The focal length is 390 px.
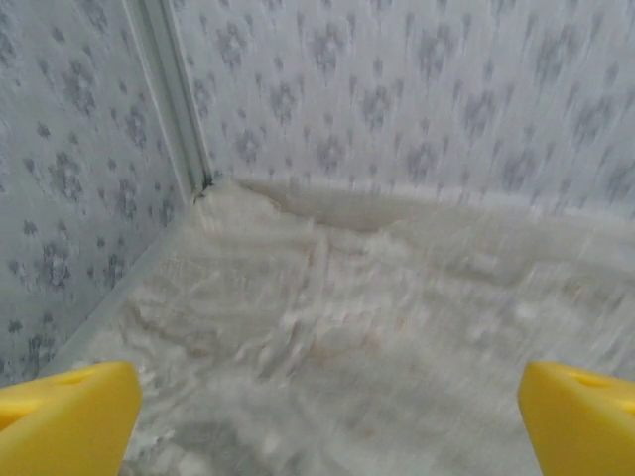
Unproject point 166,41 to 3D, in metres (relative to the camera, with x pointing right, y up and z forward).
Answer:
(-0.183, 0.231, 0.451)

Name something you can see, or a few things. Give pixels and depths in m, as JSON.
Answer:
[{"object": "patterned walls", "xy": [397, 99], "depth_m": 0.447}]

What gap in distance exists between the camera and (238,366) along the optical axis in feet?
1.018

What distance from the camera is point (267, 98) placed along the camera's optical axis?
48.3cm

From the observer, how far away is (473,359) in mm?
307

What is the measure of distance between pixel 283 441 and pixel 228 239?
23.3cm

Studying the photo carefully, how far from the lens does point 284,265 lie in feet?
1.311

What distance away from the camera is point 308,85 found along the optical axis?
46.1 centimetres

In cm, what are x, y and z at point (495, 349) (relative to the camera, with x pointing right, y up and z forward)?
(14.0, -9.0, 31.2)

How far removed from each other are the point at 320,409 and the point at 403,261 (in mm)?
175

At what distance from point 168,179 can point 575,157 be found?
50.5cm

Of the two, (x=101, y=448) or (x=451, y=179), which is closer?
(x=101, y=448)

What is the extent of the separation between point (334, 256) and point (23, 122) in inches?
11.68

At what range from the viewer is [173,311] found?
357 millimetres

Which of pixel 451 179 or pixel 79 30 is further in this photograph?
pixel 451 179

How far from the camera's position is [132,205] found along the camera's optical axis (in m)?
0.458

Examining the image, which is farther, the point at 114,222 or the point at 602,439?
the point at 114,222

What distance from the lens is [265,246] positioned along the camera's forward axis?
0.423 m
